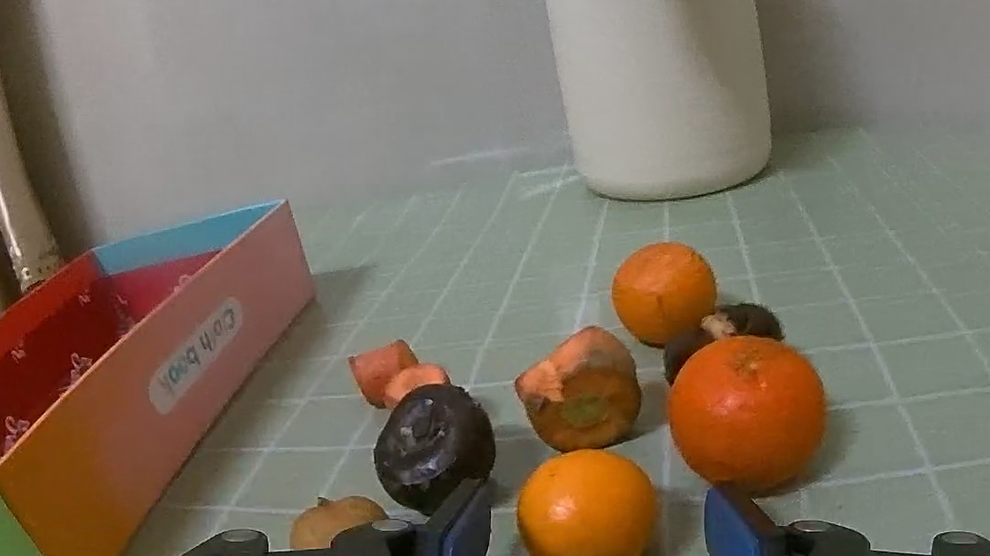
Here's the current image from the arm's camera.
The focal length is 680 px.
The distance between the camera and the dark fruit at (435, 451) comes out to 18.1 centimeters.
Depth comparison of the box at (145, 396) and the tall white jug at (654, 5): the farther is the tall white jug.
A grasp on the carrot chunk at (581, 401) requires a jaw opening of about 3.6 centimeters.
For the small orange at (587, 514) versus the carrot chunk at (581, 401), the deeper object is the carrot chunk.
Measured point to point, the small orange at (587, 514) and the tall white jug at (654, 5) are 28.7 centimeters apart.
